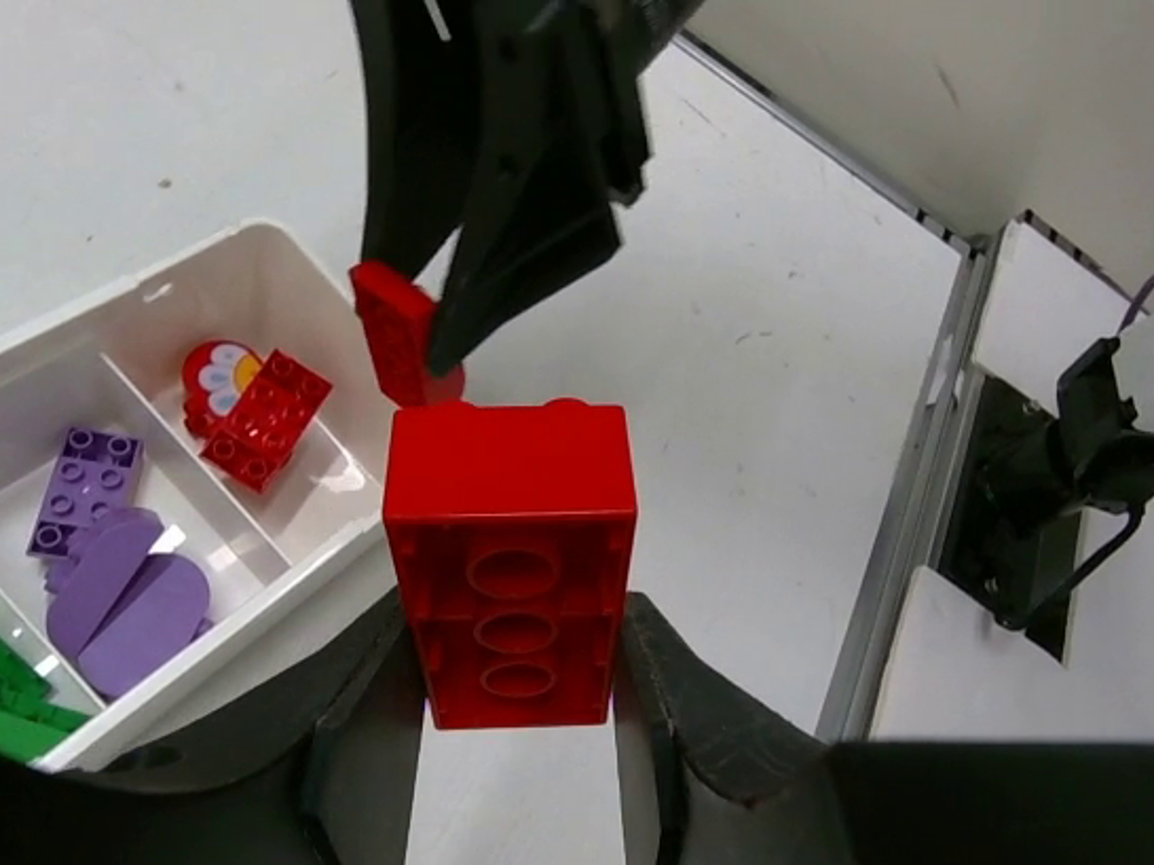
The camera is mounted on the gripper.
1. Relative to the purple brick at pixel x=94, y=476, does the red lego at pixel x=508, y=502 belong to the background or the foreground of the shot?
The foreground
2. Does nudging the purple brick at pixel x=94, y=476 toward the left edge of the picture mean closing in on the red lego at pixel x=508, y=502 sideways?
No
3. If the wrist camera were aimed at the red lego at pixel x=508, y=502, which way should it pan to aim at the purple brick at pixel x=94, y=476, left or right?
Left
